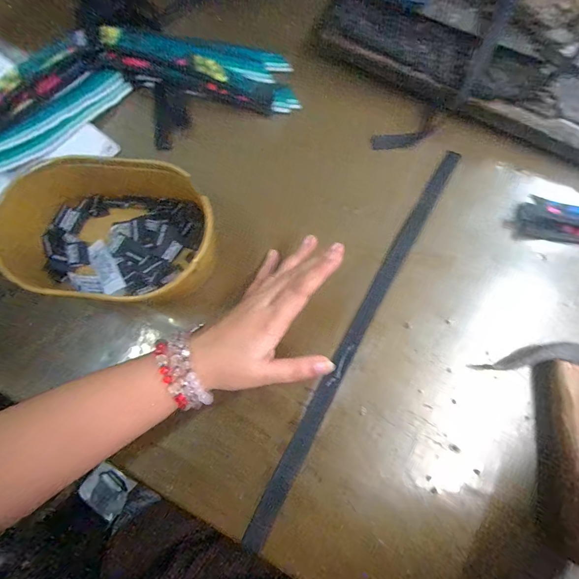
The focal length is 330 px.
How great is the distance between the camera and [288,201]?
0.392m

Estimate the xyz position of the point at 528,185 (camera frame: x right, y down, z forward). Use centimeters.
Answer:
(25.4, -11.0, 35.3)

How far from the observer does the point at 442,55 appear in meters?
0.341

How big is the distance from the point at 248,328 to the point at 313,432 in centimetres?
11.5

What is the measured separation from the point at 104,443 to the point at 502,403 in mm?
344

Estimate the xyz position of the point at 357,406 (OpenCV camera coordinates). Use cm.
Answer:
(6.2, 10.6, 30.2)

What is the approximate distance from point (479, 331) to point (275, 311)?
197mm

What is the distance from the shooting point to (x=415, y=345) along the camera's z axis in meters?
0.312

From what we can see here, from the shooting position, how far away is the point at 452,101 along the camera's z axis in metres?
0.348

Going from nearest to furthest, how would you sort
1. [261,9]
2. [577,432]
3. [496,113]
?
[577,432], [496,113], [261,9]

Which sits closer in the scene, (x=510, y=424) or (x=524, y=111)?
(x=510, y=424)

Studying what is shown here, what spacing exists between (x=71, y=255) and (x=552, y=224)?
47.9 cm

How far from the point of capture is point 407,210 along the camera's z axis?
35.3 cm

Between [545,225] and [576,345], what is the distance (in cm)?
12.1

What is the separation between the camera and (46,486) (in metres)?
0.262

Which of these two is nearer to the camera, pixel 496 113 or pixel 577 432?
pixel 577 432

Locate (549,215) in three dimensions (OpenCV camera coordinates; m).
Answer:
(0.259, -0.074, 0.330)

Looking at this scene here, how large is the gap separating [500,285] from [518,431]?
0.442 feet

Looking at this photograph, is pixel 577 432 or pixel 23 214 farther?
pixel 23 214

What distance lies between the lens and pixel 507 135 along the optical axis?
1.147ft

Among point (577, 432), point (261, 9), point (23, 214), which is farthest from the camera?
point (261, 9)

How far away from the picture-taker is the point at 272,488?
0.289 metres

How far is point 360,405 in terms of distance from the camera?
301 millimetres
